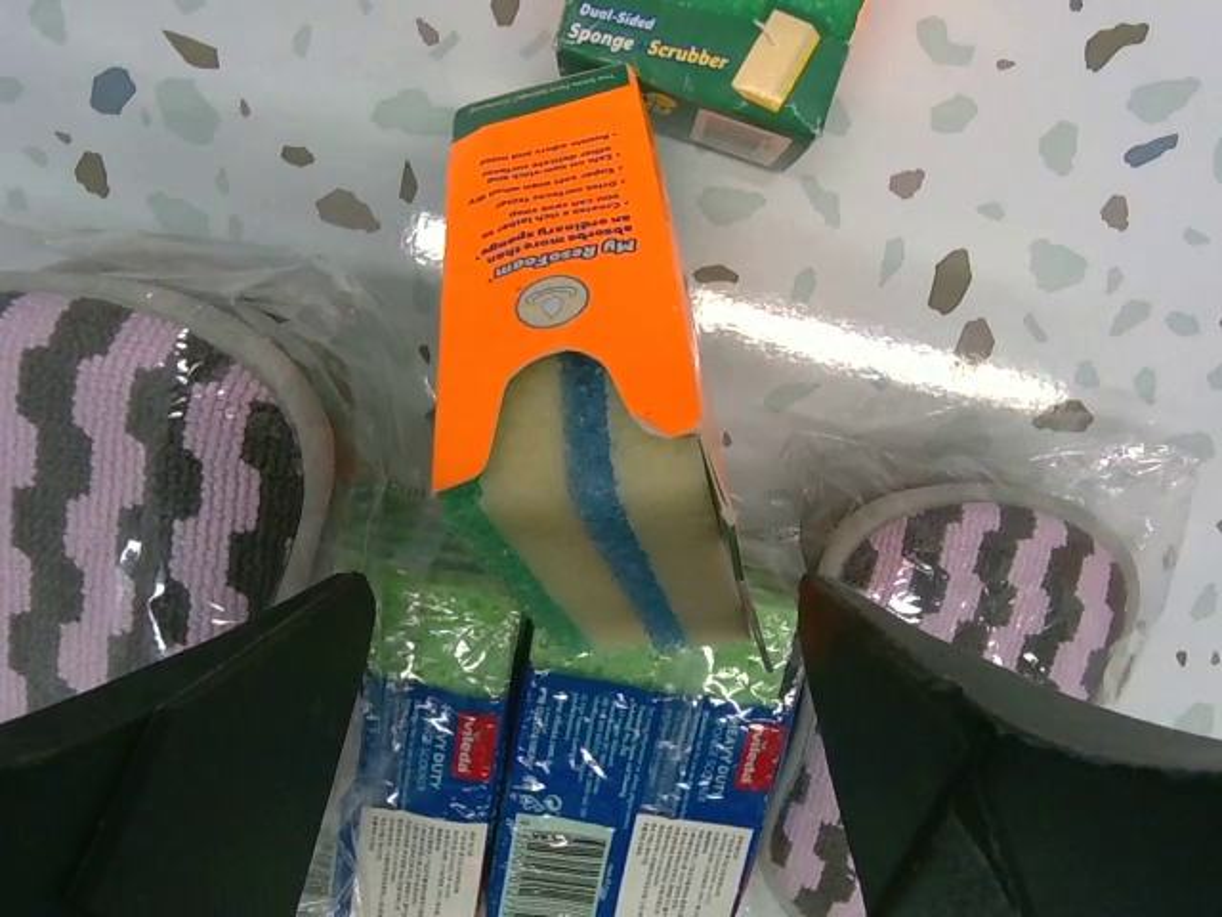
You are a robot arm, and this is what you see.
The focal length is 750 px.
Q: Suppose a lens blur is added that grows stronger with distance from the camera. Which of the blue-green packs at (573, 784) or the orange pack at (547, 287) would be less blurred?
A: The orange pack
Q: Would an on-camera flash light the orange pack at (547, 287) more strongly than the blue-green packs at (573, 784)?
A: Yes
